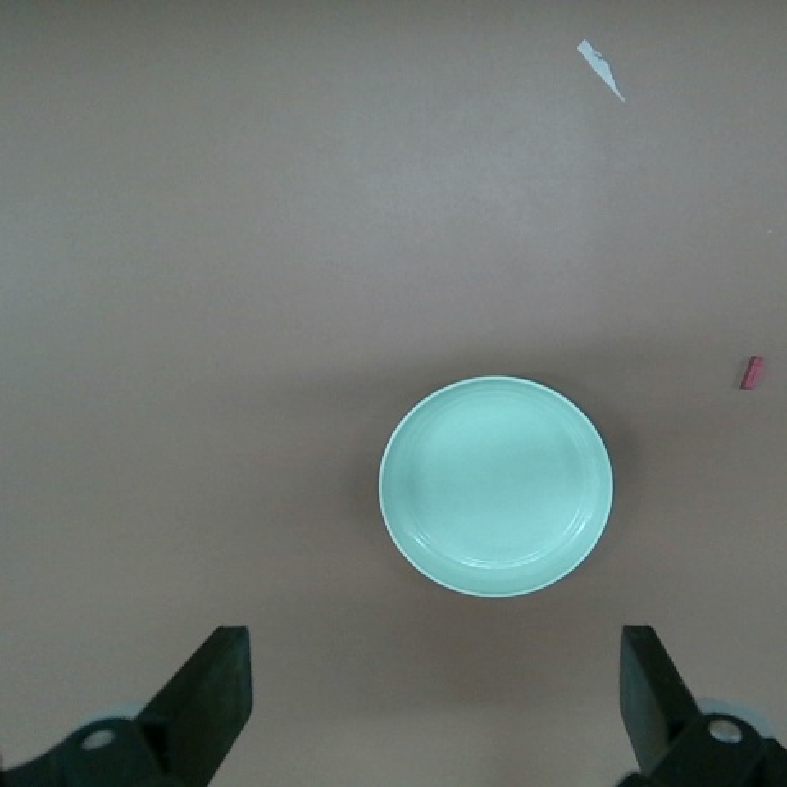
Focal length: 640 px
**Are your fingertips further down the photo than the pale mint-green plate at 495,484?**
Yes

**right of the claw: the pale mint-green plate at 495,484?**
Yes

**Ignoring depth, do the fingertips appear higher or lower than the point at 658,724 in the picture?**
Higher

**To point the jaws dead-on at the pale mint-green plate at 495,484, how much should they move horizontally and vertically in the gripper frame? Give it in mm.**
right: 26, down: 45

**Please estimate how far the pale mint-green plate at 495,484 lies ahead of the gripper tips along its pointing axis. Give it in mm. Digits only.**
390

